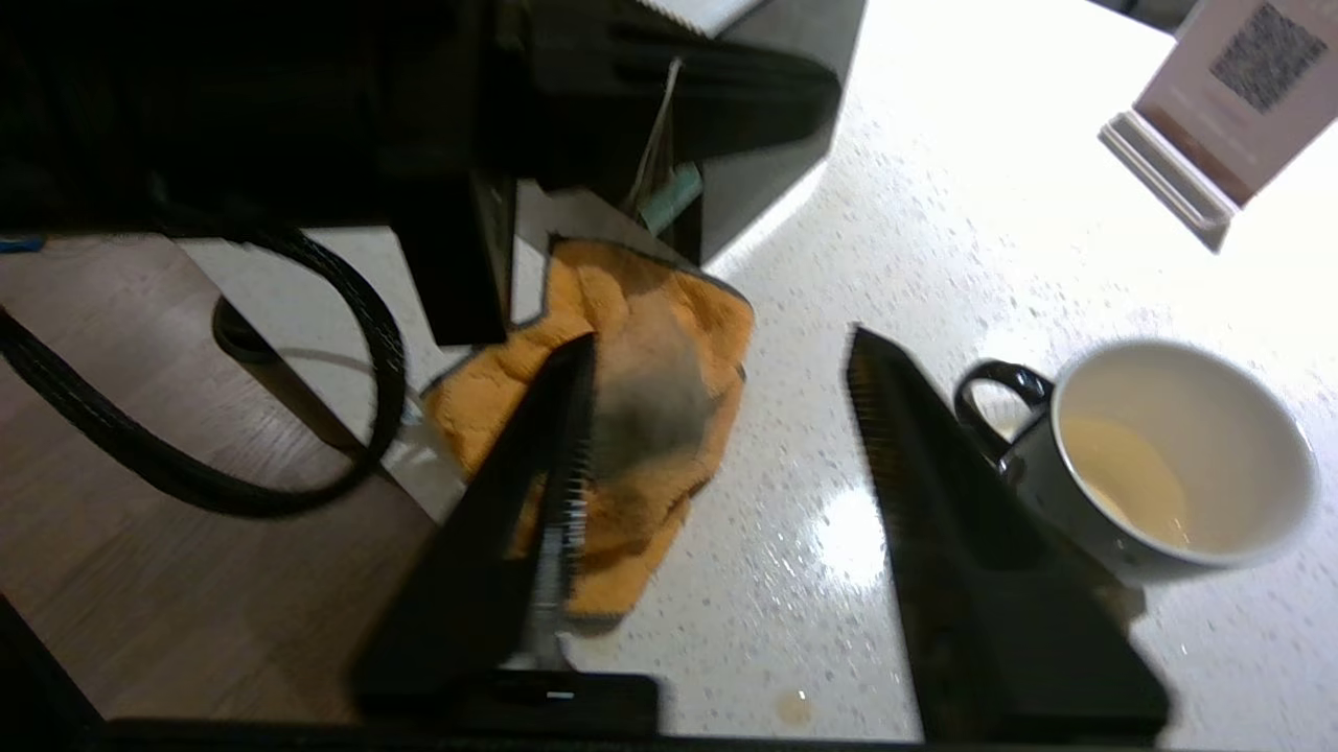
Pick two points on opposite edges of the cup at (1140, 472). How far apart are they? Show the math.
Actual size ≈ 9.3 cm
Edge pixels: (1123, 343), (1155, 582)
Size in the image = √((1155 − 1123)² + (582 − 343)²) = 241 px
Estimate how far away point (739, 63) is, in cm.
16.1
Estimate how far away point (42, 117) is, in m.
0.128
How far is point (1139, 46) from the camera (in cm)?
49.2
